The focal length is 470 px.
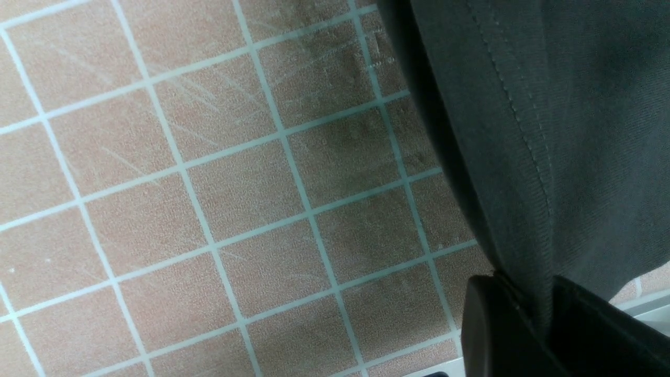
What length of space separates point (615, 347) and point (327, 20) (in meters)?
0.173

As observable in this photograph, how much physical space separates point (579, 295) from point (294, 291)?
152mm

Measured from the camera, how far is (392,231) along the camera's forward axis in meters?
0.226

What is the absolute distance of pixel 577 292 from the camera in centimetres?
9.4

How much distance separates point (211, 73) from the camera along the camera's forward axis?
210 mm

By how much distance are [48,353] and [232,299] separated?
0.088 metres

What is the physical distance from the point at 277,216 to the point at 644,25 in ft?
0.628

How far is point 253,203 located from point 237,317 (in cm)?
5.6

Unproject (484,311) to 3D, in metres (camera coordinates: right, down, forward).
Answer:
(0.032, 0.025, 0.101)

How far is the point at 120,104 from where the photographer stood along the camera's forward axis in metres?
0.209

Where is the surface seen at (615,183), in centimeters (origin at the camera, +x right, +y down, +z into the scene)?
(13.1, -0.5, 22.3)

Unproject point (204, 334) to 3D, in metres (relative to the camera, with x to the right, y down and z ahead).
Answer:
(-0.063, 0.067, 0.226)

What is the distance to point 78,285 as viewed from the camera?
8.58 inches

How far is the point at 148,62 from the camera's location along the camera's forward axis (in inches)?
8.17

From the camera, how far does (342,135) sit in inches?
8.59

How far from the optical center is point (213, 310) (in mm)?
225

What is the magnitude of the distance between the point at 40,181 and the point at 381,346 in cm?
17.5

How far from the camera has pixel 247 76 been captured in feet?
0.694
